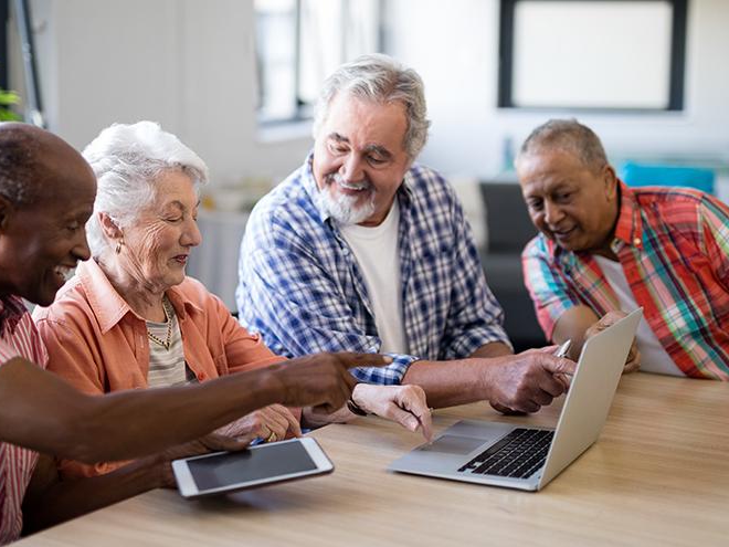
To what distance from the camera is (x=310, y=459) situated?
162 centimetres

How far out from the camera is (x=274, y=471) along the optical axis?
1574 millimetres

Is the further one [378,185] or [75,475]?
[378,185]

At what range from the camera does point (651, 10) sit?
306 inches

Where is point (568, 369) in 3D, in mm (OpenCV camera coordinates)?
(360, 170, 1920)

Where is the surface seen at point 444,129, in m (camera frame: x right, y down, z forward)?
(0.61, -1.09, 8.26)

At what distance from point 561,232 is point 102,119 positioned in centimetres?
236

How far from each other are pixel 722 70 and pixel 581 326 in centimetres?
571

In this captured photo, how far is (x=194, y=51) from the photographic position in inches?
203

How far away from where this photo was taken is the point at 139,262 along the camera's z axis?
1923mm

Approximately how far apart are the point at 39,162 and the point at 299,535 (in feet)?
2.02

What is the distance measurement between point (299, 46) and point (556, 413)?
17.2 ft

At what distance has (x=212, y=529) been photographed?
1438 mm

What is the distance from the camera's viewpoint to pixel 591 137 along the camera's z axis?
2.54m

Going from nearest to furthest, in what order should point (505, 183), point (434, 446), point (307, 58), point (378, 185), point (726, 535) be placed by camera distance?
point (726, 535)
point (434, 446)
point (378, 185)
point (505, 183)
point (307, 58)

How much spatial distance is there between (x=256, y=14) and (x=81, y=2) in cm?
206

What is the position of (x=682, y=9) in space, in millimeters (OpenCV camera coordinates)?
(2238, -1862, 7690)

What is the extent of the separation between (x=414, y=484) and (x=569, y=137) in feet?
3.72

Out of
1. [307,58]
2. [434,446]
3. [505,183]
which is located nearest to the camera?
[434,446]

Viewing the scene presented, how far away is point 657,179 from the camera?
540 centimetres

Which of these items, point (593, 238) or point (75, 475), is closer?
point (75, 475)

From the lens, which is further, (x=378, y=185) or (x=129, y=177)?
(x=378, y=185)

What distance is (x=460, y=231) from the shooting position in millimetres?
2611
